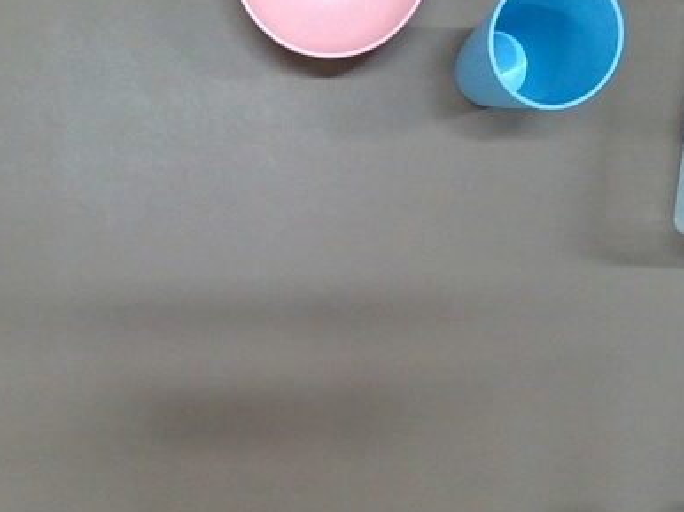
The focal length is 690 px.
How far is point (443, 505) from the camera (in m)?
0.579
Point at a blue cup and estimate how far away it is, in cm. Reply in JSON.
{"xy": [546, 46], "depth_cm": 48.5}
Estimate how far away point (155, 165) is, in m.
0.527
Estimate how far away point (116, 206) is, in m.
0.531
